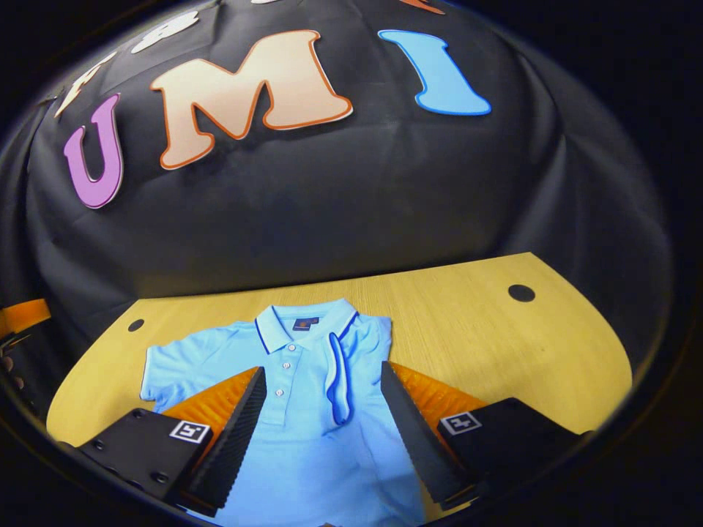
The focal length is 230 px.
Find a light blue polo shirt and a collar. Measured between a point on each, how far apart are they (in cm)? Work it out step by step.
Light blue polo shirt: pixel (306, 441), depth ~ 19.1 cm
Collar: pixel (335, 312), depth ~ 38.1 cm
Gap in the image plane ~ 14.2 cm
Depth gap = 38.1 - 19.1 = 19.0 cm
Straight-line distance = sqrt(gap in the image plane**2 + depth gap**2) = sqrt(14.2**2 + 19.0**2) = 23.7 cm
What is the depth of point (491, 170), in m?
0.33
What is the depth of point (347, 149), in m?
0.33
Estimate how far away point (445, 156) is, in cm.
32.4
